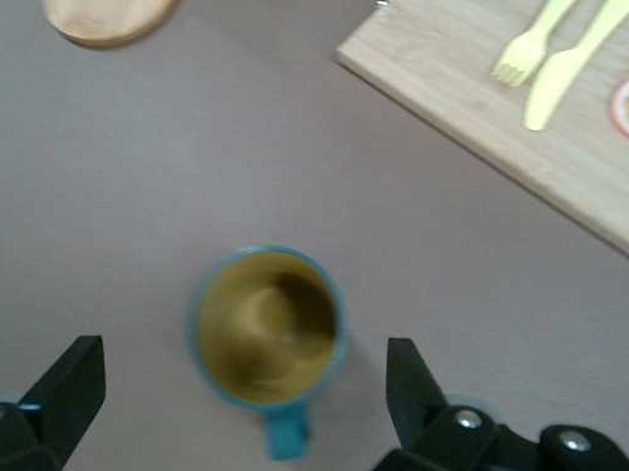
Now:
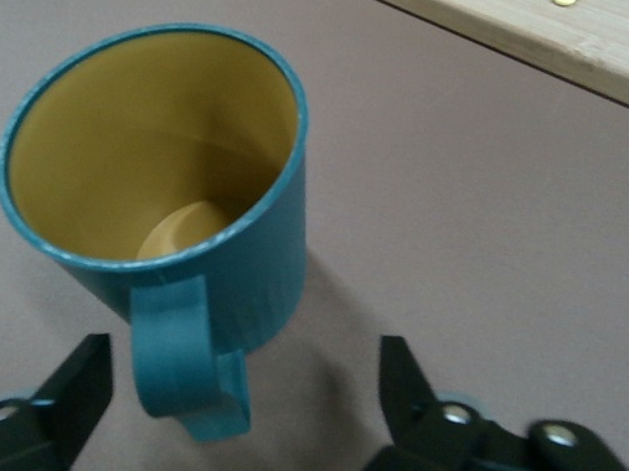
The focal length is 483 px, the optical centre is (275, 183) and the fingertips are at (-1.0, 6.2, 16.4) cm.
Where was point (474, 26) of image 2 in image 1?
[466, 142]
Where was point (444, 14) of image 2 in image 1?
[445, 127]
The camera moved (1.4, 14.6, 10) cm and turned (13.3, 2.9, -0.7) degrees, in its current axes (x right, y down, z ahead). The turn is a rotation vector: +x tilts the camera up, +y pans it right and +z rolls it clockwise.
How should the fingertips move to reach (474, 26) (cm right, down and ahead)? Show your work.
In image 1: (466, 142)
Lens distortion: small
Without the rotation = (466, 142) rotated by (-13.3, -2.9, 0.7) degrees = (439, 257)
Shift in y = 257 − 26 = 231 px
Pixels from centre = 257 − 183 = 74 px
Depth = (focal length × move down − pixels from centre × move ahead) / shift = (483 × 14.6 − 74 × 10) / 231 = (7051.8 − 740) / 231 = 6311.8 / 231 = 27.3 cm
Right of the camera = (x − centre x) × depth / focal length = (474 − 275) × 27.3 / 483 = 11.2 cm
Down from the camera = (y − centre y) × depth / focal length = (26 − 183) × 27.3 / 483 = -8.9 cm
From the fingertips = (right, down, depth) − fingertips = (11.2, -8.9, 27.3) − (-1.0, 6.2, 16.4) = (12.2, -15.1, 10.9) cm
If I closed now, would that point be between the fingertips? no
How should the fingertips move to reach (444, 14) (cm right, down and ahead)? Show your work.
In image 1: (445, 127)
Lens distortion: small
Without the rotation = (445, 127) rotated by (-13.3, -2.9, 0.7) degrees = (418, 242)
Shift in y = 242 − 14 = 228 px
Pixels from centre = 242 − 183 = 59 px
Depth = (focal length × move down − pixels from centre × move ahead) / shift = (483 × 14.6 − 59 × 10) / 228 = (7051.8 − 590) / 228 = 6461.8 / 228 = 28.3 cm
Right of the camera = (x − centre x) × depth / focal length = (444 − 275) × 28.3 / 483 = 9.9 cm
Down from the camera = (y − centre y) × depth / focal length = (14 − 183) × 28.3 / 483 = -9.9 cm
From the fingertips = (right, down, depth) − fingertips = (9.9, -9.9, 28.3) − (-1.0, 6.2, 16.4) = (10.9, -16.1, 11.9) cm
If I closed now, would that point be between the fingertips? no
